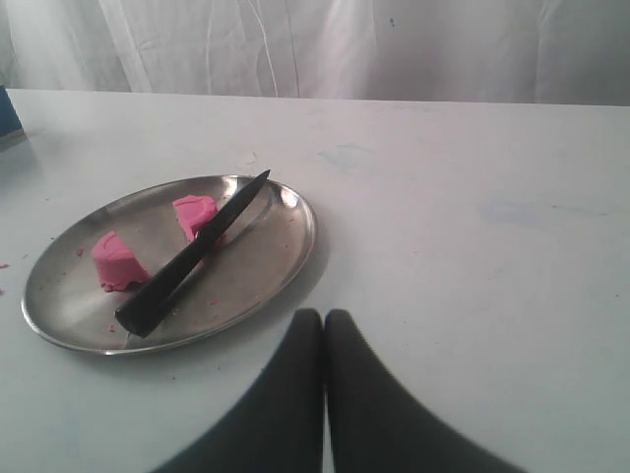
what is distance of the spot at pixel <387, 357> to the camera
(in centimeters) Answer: Approximately 32.2 centimeters
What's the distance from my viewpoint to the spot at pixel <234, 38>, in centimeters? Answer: Approximately 82.8 centimeters
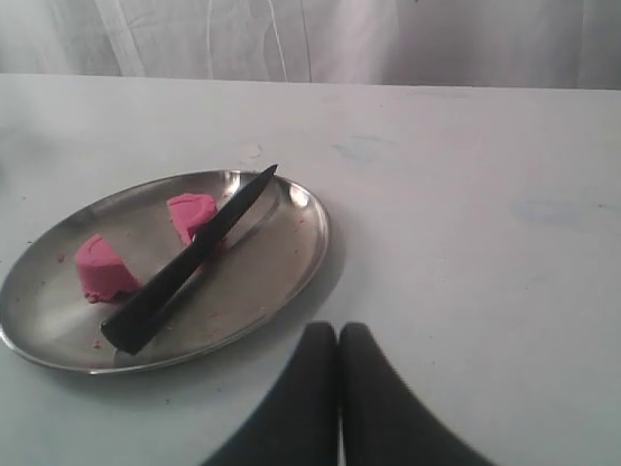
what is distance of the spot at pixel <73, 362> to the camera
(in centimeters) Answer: Approximately 35.7 centimeters
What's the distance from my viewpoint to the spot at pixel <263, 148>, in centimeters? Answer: Approximately 61.4 centimeters
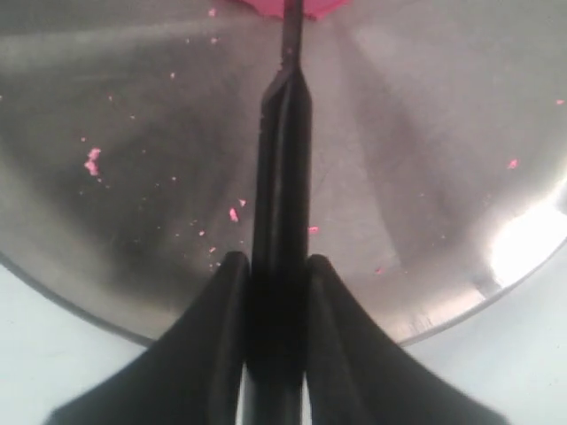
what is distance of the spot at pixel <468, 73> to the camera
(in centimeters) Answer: Approximately 15.7 centimeters
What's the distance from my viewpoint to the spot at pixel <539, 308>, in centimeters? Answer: Approximately 18.8 centimeters
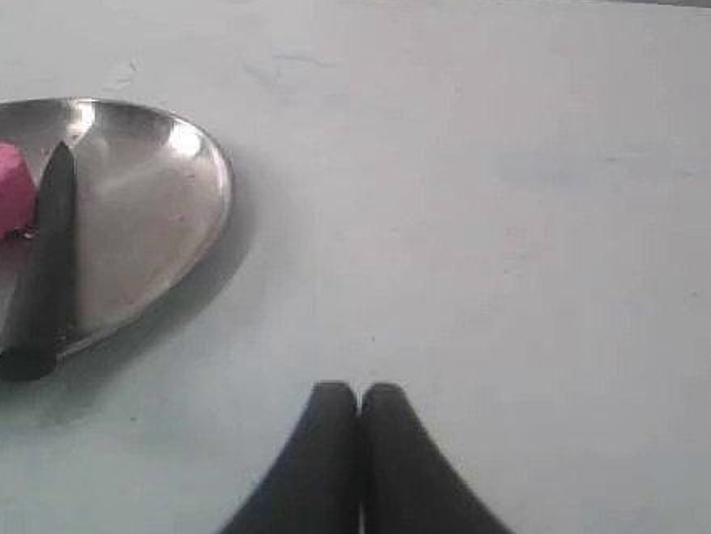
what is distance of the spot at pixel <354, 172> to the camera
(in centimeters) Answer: Approximately 45.9 centimeters
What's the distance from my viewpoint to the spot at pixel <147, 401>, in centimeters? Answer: Approximately 32.6 centimeters
